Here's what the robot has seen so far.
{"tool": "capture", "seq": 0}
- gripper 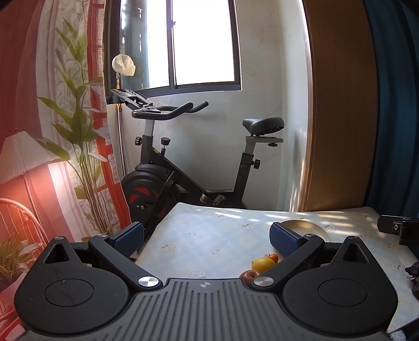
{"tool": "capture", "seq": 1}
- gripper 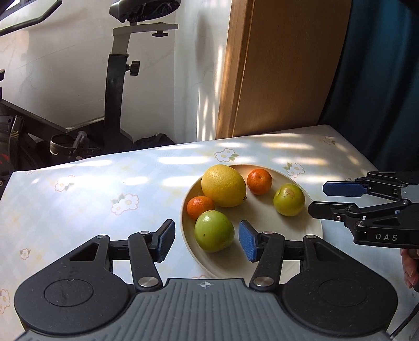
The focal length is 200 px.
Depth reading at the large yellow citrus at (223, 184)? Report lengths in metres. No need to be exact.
Depth: 0.25 m.
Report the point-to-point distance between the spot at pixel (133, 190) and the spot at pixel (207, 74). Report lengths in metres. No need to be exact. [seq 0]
Best guess: 0.96 m.
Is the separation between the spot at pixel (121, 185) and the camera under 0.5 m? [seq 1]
yes
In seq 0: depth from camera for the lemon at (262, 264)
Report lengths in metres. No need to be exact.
I'd estimate 0.43 m.
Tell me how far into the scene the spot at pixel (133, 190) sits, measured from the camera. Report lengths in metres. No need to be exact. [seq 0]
Roughly 1.21 m.
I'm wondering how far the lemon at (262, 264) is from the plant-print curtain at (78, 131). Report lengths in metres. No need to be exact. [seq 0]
0.76 m or so.
